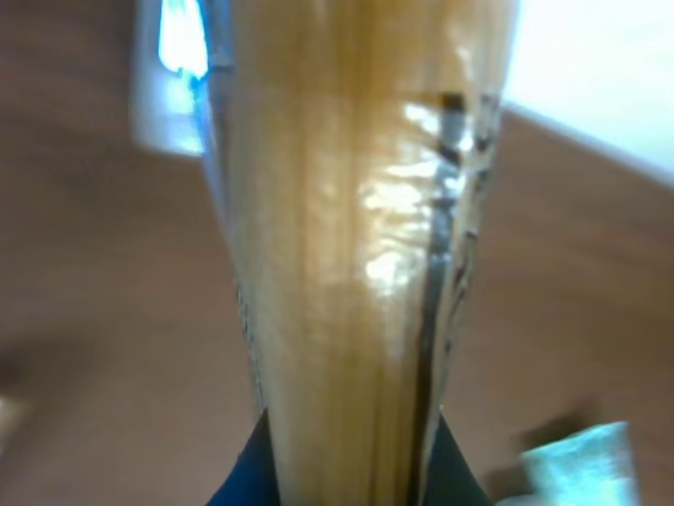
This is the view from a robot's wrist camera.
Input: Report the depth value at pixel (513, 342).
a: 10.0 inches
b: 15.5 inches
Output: b
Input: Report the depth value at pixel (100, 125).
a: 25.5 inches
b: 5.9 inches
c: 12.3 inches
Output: c
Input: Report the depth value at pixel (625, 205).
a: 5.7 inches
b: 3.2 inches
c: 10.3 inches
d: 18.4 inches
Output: d
